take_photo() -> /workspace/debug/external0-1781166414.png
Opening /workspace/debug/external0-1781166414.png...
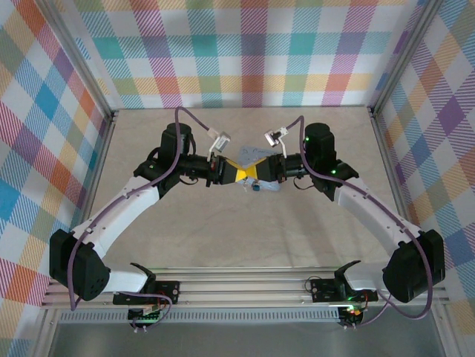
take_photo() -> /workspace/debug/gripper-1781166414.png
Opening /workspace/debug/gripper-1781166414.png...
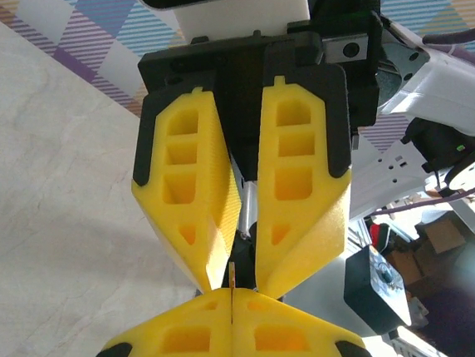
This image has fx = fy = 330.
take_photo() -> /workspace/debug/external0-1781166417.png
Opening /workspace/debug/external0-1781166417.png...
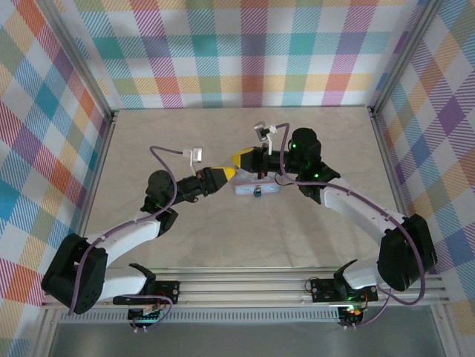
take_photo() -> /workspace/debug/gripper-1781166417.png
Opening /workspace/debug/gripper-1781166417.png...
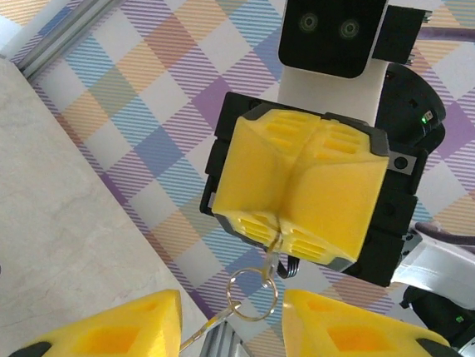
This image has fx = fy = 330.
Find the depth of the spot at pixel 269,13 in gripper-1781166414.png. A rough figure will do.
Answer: around 12 cm
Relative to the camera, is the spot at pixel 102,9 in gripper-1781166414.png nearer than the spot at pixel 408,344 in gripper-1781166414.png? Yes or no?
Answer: yes
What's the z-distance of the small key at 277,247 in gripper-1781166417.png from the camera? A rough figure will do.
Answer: around 10 cm
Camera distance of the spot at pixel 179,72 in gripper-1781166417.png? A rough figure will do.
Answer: around 74 cm
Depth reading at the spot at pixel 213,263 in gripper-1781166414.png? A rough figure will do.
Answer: around 9 cm
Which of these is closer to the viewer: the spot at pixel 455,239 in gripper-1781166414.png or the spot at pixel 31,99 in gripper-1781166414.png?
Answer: the spot at pixel 31,99 in gripper-1781166414.png
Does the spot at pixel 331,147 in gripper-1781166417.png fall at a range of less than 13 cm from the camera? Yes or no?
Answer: yes
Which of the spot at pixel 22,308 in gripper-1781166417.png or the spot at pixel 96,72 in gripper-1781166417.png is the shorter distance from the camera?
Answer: the spot at pixel 22,308 in gripper-1781166417.png
